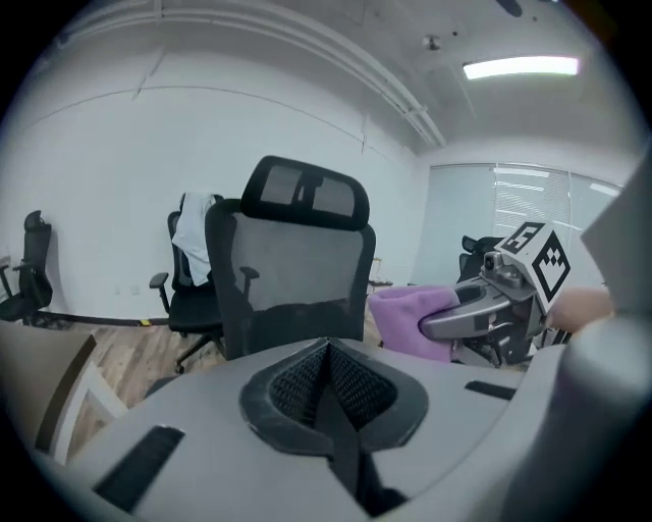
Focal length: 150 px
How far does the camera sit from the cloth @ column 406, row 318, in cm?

approx. 15.8 cm

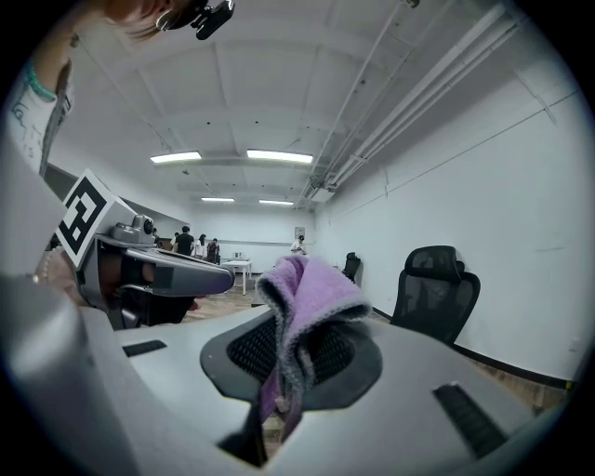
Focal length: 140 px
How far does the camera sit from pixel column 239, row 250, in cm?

approx. 522.5 cm

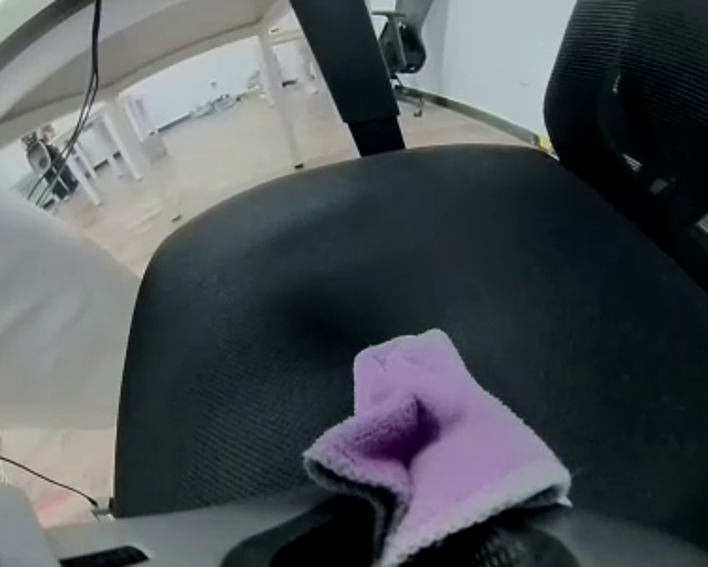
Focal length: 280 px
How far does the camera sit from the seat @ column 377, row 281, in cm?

approx. 16.5 cm

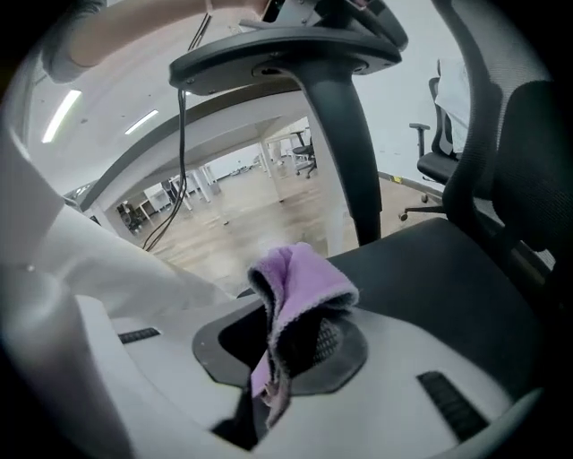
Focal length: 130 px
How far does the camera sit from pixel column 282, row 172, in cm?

approx. 262.7 cm

